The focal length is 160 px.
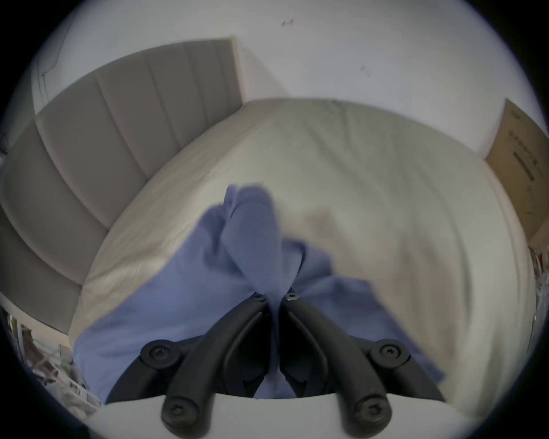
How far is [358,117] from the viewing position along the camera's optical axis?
50.5 centimetres

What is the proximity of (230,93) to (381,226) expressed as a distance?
0.765m

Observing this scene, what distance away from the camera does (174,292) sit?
17.5 centimetres

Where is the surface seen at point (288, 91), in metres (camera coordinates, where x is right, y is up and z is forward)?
(0.067, 0.634, 0.639)

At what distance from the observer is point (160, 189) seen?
0.334 m

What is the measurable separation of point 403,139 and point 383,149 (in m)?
0.177

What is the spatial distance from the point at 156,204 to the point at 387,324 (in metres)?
0.460

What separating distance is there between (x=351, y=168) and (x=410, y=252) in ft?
0.650

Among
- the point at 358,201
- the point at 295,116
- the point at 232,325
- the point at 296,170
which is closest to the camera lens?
the point at 232,325

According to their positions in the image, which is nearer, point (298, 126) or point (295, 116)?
point (298, 126)

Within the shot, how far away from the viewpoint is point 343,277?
175 millimetres

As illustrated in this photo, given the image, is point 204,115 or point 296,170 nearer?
point 296,170

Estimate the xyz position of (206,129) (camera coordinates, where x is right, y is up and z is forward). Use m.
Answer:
(-0.254, 0.341, 0.514)

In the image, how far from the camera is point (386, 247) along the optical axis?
0.192 metres

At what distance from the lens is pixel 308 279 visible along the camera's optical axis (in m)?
0.176

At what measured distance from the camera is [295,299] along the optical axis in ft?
0.282

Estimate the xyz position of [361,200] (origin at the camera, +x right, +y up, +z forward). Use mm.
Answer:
(144, 33, 246)

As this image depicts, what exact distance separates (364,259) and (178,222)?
0.303 metres

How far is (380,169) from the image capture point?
0.959 ft

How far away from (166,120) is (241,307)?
52.1 centimetres

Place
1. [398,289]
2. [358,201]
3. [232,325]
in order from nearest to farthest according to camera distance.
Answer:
[232,325] → [398,289] → [358,201]

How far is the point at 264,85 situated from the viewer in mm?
640

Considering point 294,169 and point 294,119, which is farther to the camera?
point 294,119
